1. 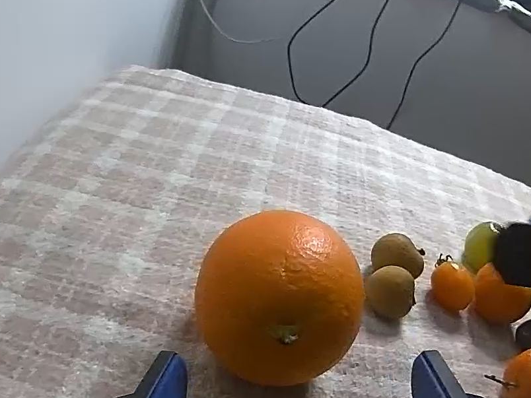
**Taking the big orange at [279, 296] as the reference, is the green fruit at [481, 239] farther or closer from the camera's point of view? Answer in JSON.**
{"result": "farther"}

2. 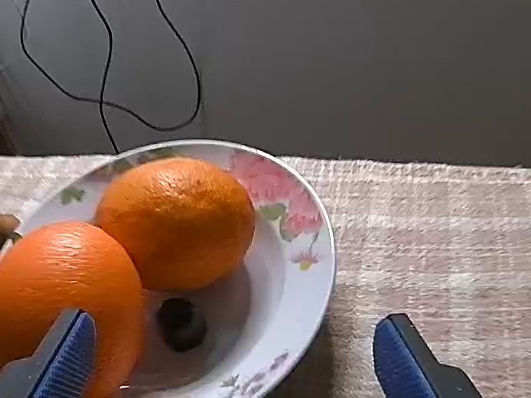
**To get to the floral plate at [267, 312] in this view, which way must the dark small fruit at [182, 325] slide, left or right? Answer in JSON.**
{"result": "right"}

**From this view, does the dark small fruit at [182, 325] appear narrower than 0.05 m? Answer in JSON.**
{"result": true}

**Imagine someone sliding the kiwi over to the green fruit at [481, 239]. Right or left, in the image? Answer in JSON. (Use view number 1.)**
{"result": "right"}

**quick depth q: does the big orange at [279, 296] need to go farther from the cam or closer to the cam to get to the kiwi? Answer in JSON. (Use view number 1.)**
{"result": "farther"}

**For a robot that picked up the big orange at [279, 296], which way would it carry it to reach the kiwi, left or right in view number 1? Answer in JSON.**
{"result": "right"}

